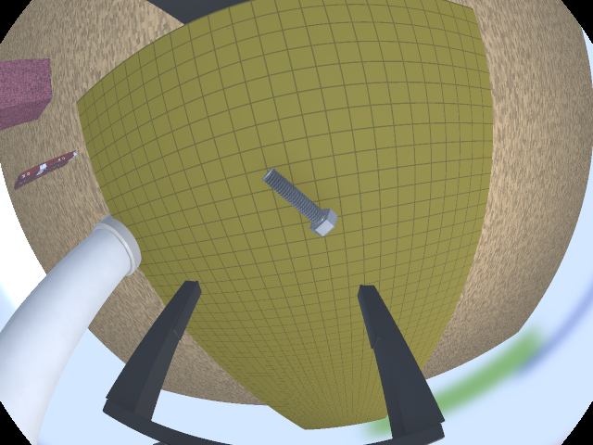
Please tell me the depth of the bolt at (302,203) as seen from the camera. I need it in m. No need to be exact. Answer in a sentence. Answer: In this image, the depth of the bolt at (302,203) is roughly 0.19 m.
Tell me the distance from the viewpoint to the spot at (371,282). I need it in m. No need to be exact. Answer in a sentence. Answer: The distance between the camera and the spot at (371,282) comes out to 0.26 m.
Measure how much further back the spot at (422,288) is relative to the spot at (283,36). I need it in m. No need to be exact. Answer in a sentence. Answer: Compared with the spot at (283,36), the spot at (422,288) is farther from the lens by 0.14 m.
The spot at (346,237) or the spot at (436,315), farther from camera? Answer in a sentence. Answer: Of the spot at (346,237) and the spot at (436,315), the camera is farther from the spot at (436,315).
